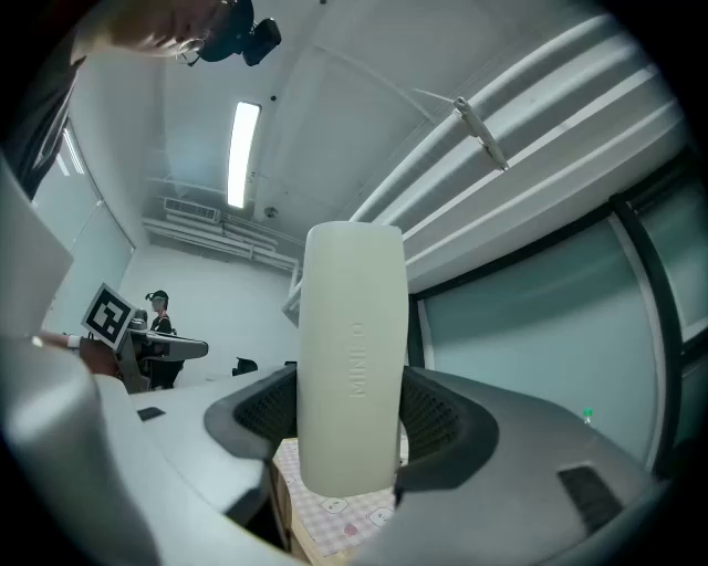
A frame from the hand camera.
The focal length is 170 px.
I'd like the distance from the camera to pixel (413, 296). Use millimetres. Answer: 1482 millimetres
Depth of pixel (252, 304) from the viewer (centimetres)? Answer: 245.4 centimetres
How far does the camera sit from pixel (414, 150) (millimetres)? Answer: 626 millimetres
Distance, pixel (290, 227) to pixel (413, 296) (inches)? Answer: 89.5 inches
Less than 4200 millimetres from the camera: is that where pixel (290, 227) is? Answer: yep
